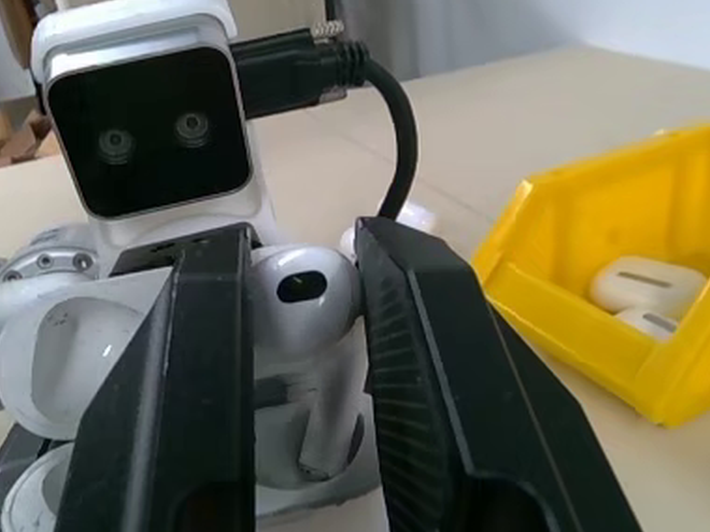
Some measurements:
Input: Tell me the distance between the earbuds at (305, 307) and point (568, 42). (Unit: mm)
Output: About 966 mm.
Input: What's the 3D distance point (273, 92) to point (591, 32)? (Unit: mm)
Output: About 858 mm.
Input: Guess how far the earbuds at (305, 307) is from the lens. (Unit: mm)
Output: About 95 mm.
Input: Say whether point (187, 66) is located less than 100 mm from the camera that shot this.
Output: No.
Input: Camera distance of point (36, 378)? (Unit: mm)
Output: About 123 mm.
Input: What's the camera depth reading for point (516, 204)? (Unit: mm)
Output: About 379 mm.
